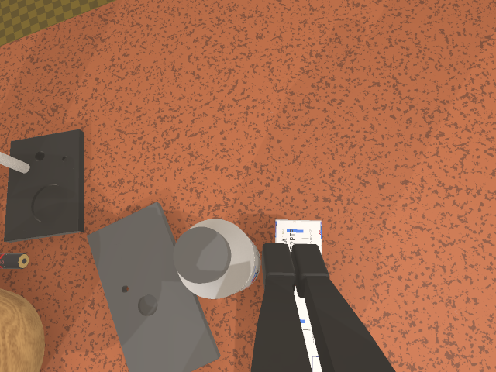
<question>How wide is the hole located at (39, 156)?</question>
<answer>0.4 in</answer>
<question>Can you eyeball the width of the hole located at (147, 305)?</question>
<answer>0.7 in</answer>
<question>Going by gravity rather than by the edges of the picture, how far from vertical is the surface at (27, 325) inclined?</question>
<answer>11 degrees</answer>
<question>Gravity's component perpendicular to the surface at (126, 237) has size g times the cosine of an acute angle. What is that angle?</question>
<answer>0 degrees</answer>
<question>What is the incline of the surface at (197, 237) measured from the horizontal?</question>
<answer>0 degrees</answer>
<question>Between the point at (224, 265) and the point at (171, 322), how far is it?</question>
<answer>5.4 in</answer>
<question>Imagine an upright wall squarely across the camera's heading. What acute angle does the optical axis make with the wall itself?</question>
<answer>16 degrees</answer>
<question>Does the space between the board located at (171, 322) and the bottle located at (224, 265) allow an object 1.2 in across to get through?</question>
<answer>no</answer>
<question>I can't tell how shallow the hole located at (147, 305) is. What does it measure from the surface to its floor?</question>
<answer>0.2 in</answer>
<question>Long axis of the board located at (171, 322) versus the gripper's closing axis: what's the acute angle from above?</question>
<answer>64 degrees</answer>
